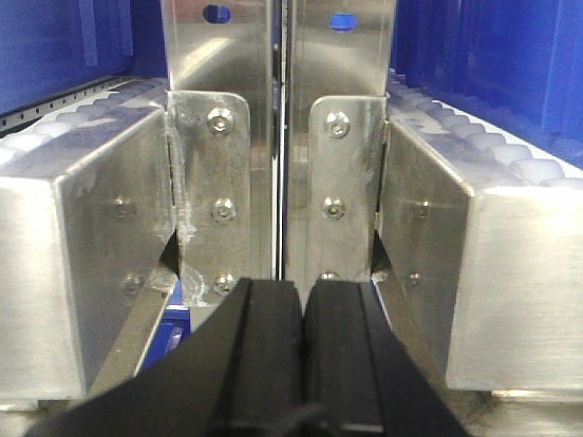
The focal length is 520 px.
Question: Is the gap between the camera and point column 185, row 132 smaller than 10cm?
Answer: No.

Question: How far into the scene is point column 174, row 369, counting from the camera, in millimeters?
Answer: 72mm.

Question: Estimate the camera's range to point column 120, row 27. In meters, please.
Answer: 0.497m.

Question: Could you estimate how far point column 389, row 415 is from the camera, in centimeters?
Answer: 6.5cm.

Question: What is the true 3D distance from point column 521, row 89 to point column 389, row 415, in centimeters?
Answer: 29.6cm.

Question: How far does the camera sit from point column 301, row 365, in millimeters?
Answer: 80mm.

